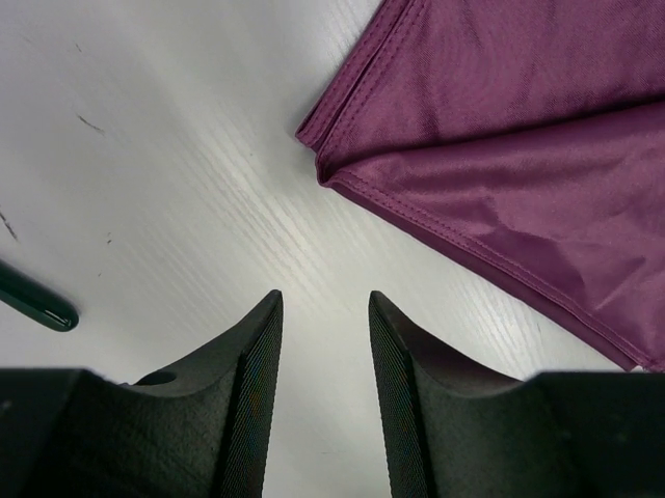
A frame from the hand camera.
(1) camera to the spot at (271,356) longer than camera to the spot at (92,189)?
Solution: no
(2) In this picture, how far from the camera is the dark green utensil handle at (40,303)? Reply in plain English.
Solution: Roughly 19.9 cm.
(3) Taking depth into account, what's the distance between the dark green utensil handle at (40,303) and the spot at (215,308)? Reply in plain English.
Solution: 8.4 cm or so.
